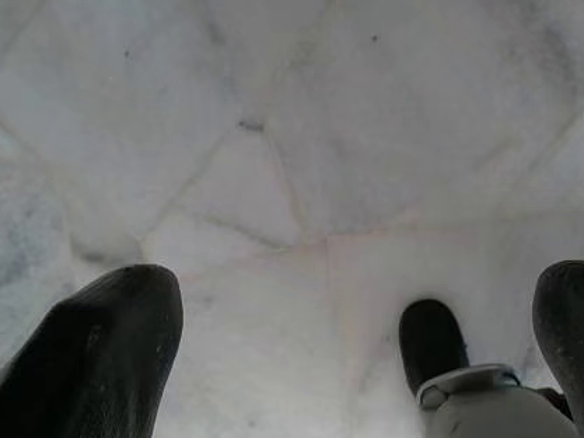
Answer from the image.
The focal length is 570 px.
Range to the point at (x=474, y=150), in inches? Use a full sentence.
The point at (x=474, y=150) appears at a camera distance of 25.9 in.
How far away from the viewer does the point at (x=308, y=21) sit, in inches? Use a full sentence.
The point at (x=308, y=21) appears at a camera distance of 27.8 in.
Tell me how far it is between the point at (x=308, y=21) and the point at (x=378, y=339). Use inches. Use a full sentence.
Going straight from the point at (x=308, y=21) to the point at (x=378, y=339) covers 15.5 in.
